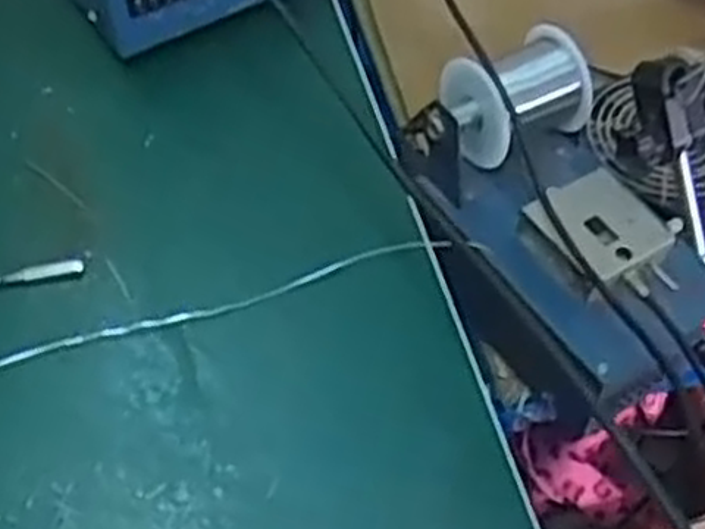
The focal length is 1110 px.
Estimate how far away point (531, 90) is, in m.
0.64
